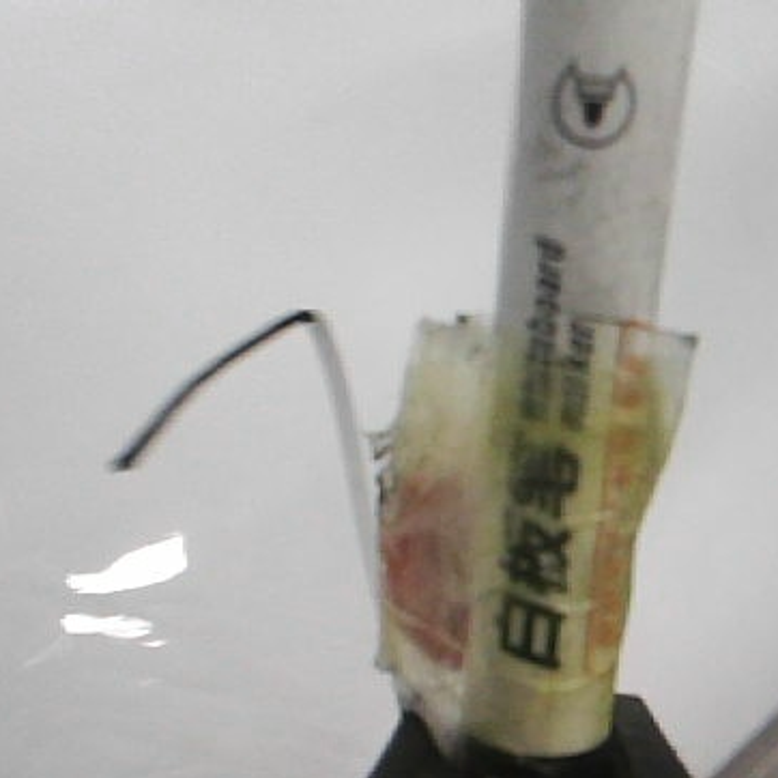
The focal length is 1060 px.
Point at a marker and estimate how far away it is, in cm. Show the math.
Location: (585, 396)
Edge pixels: (481, 506), (637, 521)
Size in the image = sqrt((637 - 481)^2 + (521 - 506)^2) = 157 px
Actual size: about 1.5 cm
Distance = focal length * actual size / size in the image = 1060 * 1.5 / 157 = 10.1 cm
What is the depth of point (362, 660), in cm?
25.1
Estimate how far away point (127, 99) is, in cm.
23.6
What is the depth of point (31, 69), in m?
0.225
